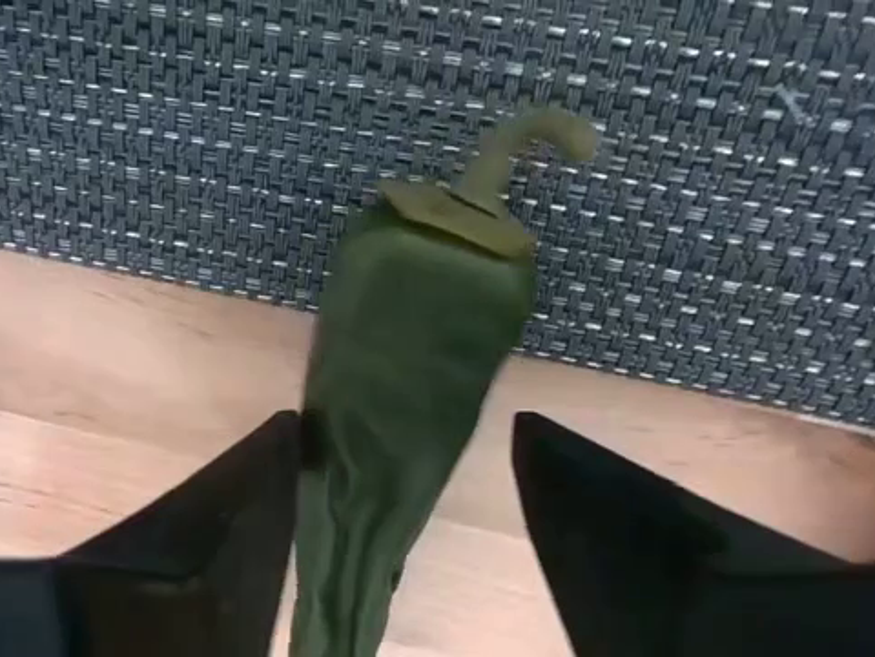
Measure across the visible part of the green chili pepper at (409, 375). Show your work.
True span ≈ 3.6 cm
Edge pixels: (316, 339), (480, 404)
Apparent span = √((480 − 316)² + (404 − 339)²) = 176 px
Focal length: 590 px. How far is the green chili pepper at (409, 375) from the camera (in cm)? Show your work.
Depth = focal length × true span / apparent span = 590 × 3.6 / 176 = 12.1 cm
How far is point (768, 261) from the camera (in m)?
0.109
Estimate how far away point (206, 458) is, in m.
0.149
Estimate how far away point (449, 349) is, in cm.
11.4
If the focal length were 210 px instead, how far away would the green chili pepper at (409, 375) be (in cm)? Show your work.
Depth = focal length × true span / apparent span = 210 × 3.6 / 176 = 4.3 cm
